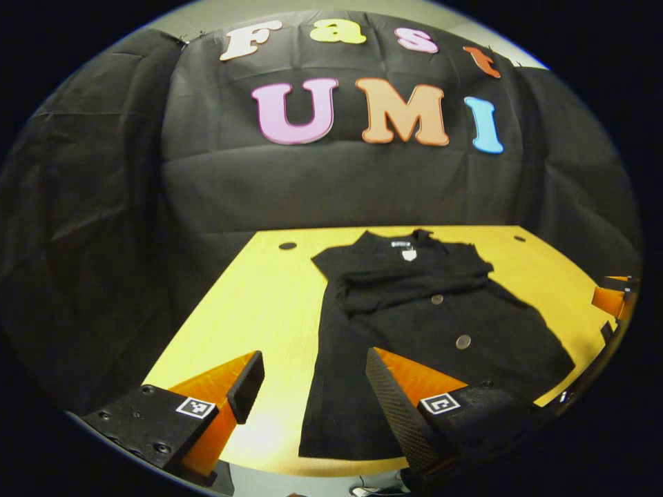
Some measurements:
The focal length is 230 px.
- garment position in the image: (422,324)
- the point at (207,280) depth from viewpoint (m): 0.895
